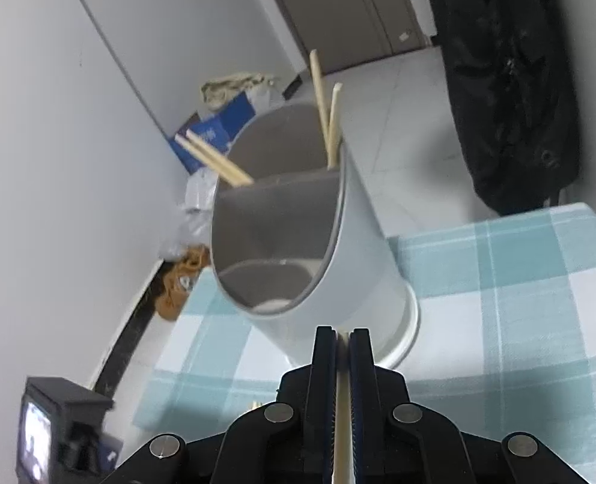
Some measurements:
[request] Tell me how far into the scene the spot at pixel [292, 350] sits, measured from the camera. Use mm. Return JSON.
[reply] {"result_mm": 236}
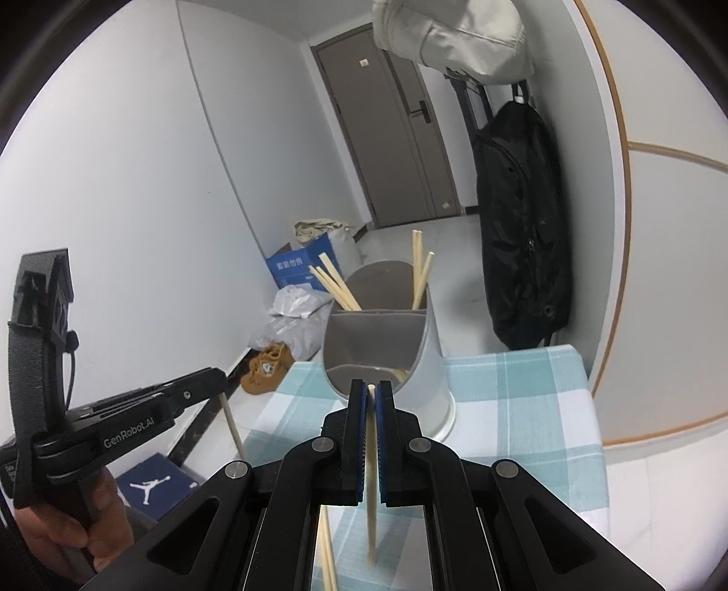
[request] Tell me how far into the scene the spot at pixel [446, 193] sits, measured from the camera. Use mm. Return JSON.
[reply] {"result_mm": 2234}
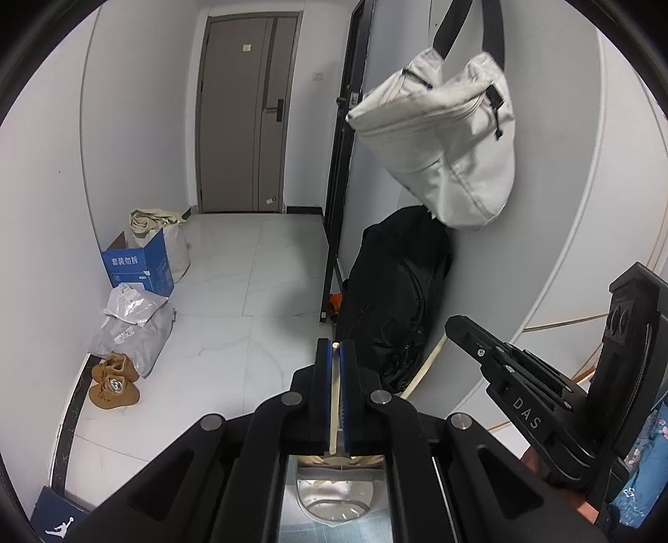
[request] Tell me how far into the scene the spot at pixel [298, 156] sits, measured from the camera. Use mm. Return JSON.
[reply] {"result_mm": 2076}
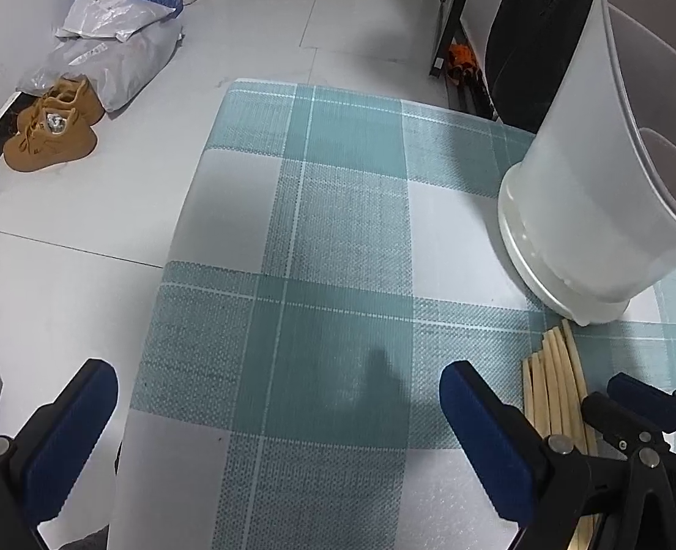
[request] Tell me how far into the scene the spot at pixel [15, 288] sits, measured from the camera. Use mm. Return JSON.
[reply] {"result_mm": 519}
